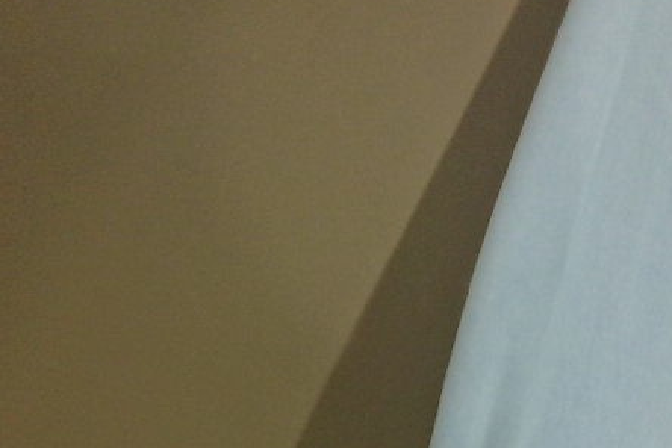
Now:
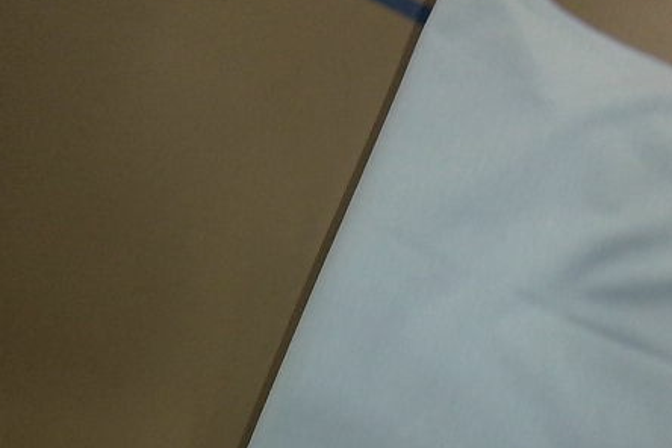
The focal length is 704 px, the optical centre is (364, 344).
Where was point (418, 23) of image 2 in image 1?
out of view
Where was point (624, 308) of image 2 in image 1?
out of view
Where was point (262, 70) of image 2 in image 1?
out of view
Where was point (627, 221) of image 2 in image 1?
out of view
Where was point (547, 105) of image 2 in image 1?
out of view
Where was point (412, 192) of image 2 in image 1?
out of view
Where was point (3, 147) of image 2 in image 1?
out of view
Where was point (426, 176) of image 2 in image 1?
out of view
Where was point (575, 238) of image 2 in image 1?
out of view
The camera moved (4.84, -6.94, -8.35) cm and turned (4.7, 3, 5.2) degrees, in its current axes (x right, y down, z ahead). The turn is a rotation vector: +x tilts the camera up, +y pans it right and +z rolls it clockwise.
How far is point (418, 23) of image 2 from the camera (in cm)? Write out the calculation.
Same point in image 1: out of view, so can't triangulate
Estimated depth: about 32.7 cm
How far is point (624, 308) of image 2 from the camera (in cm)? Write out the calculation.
Same point in image 1: out of view, so can't triangulate
Estimated depth: about 32.0 cm
